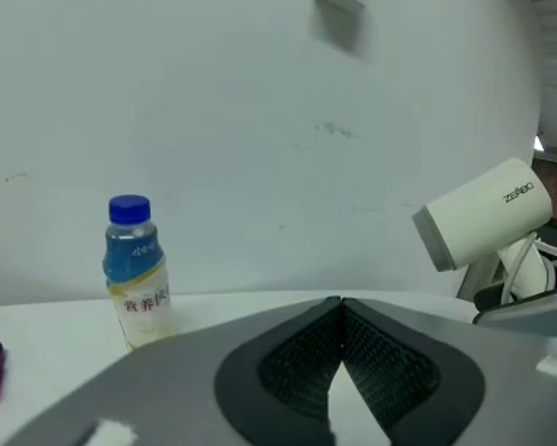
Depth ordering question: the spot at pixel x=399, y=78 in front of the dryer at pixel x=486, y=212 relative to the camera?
No.
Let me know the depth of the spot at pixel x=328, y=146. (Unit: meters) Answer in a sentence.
The depth of the spot at pixel x=328, y=146 is 0.38 m.
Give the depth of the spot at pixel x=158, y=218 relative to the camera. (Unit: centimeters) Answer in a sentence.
The camera is separated from the spot at pixel x=158, y=218 by 33 cm.
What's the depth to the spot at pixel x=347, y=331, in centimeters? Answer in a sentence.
From where the picture was taken, the spot at pixel x=347, y=331 is about 10 cm away.
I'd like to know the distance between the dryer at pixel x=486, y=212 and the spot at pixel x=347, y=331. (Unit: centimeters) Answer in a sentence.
The dryer at pixel x=486, y=212 and the spot at pixel x=347, y=331 sit about 14 cm from each other.
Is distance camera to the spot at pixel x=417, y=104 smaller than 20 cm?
No.
